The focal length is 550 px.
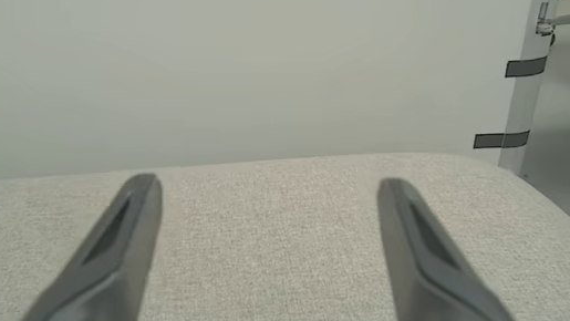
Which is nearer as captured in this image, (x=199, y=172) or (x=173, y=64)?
(x=199, y=172)

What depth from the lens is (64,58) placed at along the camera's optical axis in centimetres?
59.6

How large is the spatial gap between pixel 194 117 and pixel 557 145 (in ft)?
3.796

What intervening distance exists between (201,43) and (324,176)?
9.20 inches

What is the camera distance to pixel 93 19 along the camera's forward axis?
1.891ft

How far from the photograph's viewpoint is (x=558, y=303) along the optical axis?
1.089 feet

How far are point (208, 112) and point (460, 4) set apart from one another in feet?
1.008

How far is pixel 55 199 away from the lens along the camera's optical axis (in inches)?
16.58

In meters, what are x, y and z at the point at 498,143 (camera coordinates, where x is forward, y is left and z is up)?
(0.691, -0.264, 0.021)

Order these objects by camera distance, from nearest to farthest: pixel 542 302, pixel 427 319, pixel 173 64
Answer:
pixel 427 319 < pixel 542 302 < pixel 173 64

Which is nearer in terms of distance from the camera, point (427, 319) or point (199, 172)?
point (427, 319)

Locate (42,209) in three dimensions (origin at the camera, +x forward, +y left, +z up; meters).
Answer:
(0.402, 0.184, -0.038)

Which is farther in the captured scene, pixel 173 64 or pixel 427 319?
pixel 173 64

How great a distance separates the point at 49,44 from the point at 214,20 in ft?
0.615

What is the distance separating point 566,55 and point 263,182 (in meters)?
1.897

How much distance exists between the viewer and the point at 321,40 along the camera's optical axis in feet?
1.991

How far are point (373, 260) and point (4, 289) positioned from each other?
0.745ft

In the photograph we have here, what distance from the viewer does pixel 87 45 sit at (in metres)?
0.591

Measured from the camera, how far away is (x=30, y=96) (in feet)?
2.023

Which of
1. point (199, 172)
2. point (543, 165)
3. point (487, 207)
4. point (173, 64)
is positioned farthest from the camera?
point (543, 165)

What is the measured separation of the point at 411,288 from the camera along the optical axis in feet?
0.288

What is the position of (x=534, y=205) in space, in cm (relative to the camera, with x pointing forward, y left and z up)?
(44.4, -19.7, -3.5)

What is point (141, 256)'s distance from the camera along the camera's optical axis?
9.3 centimetres
